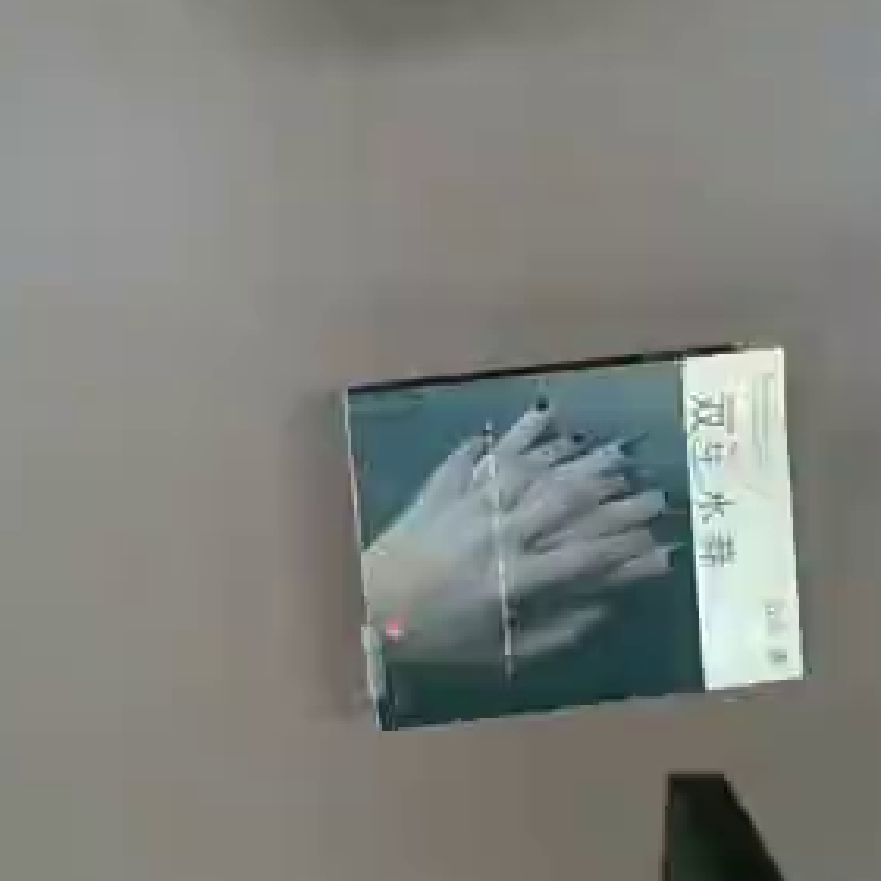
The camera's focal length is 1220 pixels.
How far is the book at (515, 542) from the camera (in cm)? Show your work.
Real size ≈ 20.8 cm
Opposite edges: (362, 559), (792, 512)
Size in pixels = √((792 − 362)² + (559 − 512)²) = 433 px
Depth = focal length × real size ÷ size in pixels = 1220 × 20.8 ÷ 433 = 58.6 cm
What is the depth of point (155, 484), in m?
0.60
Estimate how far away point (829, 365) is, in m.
0.59
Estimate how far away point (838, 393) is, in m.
0.59
